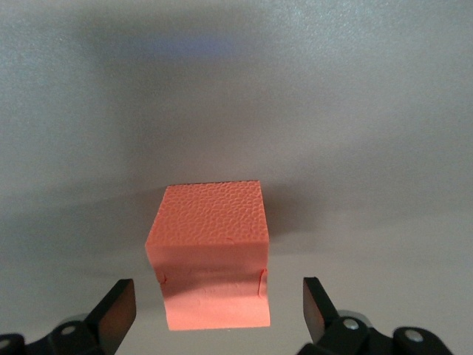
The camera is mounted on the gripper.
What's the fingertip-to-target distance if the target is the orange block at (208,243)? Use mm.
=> Around 36 mm.
